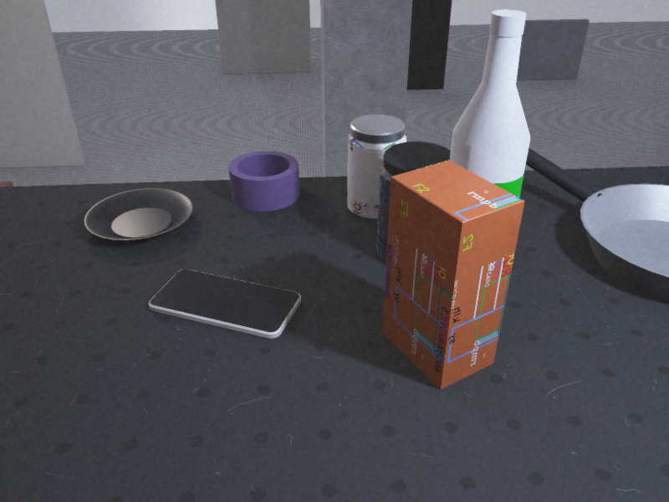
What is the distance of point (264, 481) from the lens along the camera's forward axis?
0.48m

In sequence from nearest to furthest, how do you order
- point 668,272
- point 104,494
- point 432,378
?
point 104,494 → point 432,378 → point 668,272

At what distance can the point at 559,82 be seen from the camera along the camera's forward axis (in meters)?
3.74

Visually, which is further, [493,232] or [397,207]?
[397,207]

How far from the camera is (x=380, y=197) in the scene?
705mm

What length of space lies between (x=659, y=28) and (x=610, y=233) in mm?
5053

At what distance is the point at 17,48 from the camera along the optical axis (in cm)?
244.2

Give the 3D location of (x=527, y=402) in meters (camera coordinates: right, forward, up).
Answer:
(0.177, 0.550, -0.138)

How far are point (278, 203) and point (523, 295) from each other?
35.9cm

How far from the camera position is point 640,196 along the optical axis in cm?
81.7

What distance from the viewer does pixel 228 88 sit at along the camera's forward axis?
3.67 metres

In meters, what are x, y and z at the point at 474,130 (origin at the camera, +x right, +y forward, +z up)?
(0.134, 0.576, 0.115)

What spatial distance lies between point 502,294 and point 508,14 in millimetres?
249

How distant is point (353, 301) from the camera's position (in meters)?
0.68

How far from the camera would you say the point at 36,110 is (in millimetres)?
2584

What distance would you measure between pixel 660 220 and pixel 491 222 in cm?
46.2

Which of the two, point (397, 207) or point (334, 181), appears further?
point (334, 181)
